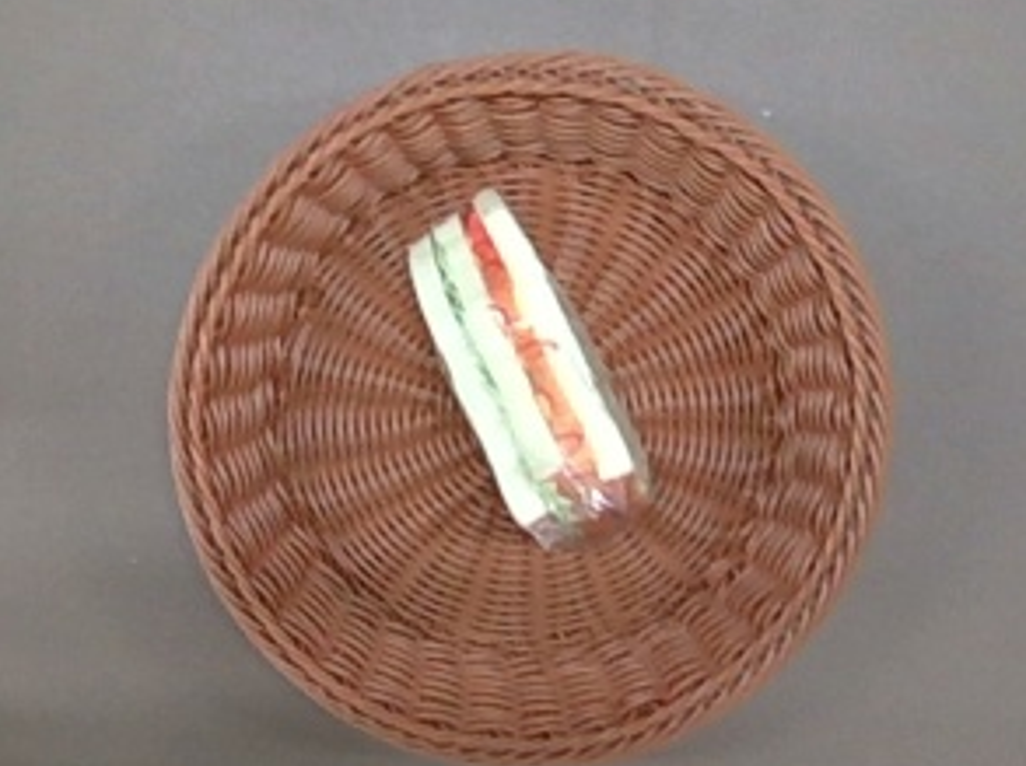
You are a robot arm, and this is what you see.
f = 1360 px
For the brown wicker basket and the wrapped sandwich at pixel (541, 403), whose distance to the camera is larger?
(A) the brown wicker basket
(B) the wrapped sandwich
A

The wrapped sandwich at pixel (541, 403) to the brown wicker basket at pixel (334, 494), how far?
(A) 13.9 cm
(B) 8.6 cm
A

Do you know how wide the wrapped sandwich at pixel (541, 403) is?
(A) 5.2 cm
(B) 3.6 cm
A

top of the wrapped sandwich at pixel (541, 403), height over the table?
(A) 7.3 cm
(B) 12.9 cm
B

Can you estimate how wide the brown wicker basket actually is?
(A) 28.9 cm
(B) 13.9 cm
A

